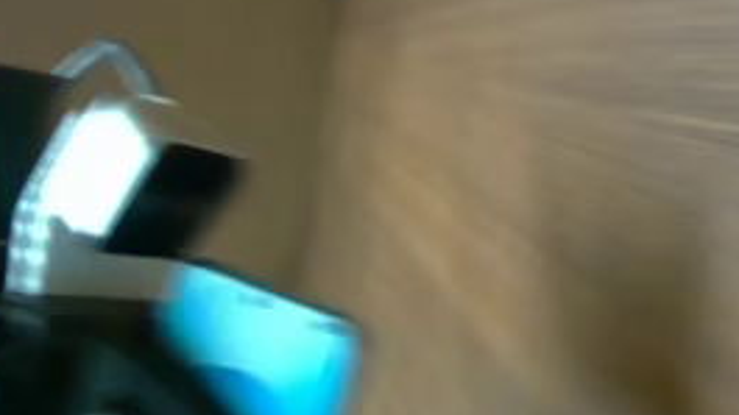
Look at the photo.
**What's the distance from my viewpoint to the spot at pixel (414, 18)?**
51.2 cm.

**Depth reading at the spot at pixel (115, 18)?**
76.4 cm.

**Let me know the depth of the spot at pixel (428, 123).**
46.4 cm.

